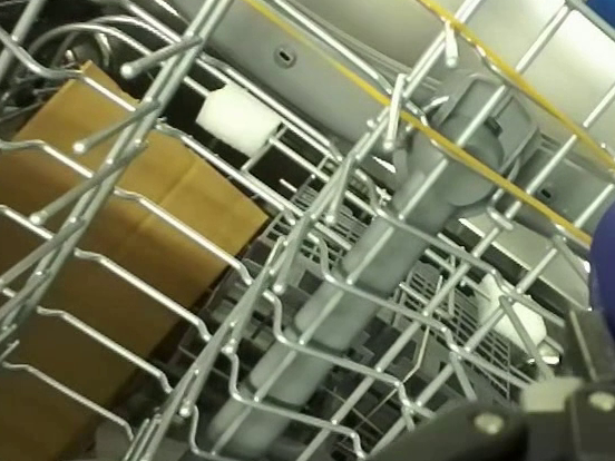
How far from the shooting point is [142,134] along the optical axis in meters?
0.361

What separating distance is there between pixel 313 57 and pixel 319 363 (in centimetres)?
13.8

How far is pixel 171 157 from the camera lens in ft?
1.967

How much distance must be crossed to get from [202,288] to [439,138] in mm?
343

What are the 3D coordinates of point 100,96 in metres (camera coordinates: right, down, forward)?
(-0.138, -0.091, 0.595)

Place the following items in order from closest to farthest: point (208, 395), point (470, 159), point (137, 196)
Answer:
point (470, 159) → point (208, 395) → point (137, 196)

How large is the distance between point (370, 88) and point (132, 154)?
0.101m

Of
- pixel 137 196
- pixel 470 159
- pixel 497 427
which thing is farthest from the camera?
pixel 137 196

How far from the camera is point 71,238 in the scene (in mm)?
381

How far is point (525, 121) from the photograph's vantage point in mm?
345

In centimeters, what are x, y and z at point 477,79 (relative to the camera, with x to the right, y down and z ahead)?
(7.1, -6.3, 33.7)

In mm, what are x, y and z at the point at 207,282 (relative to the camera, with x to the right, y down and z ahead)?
(-72, 39, 626)

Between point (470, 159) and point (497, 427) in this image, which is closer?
point (497, 427)

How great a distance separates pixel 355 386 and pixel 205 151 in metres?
0.258

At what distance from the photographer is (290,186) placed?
24.99 inches

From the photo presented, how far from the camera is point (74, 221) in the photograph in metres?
0.345

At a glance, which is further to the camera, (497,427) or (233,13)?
(233,13)

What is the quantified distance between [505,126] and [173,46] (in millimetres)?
139

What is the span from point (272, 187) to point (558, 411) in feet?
1.710

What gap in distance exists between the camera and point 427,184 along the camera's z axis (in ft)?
1.088

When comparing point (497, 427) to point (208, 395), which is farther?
point (208, 395)

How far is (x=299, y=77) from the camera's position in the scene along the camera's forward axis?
0.376 metres

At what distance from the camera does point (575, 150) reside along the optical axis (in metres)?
0.340
